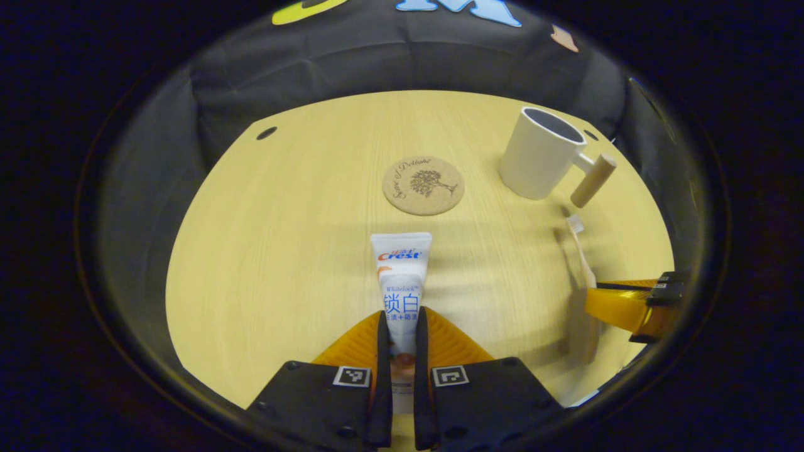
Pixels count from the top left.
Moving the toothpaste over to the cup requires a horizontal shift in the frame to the right.
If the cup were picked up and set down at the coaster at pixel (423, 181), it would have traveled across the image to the left.
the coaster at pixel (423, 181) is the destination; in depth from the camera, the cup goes farther
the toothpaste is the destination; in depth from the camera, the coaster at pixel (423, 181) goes closer
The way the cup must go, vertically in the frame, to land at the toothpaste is down.
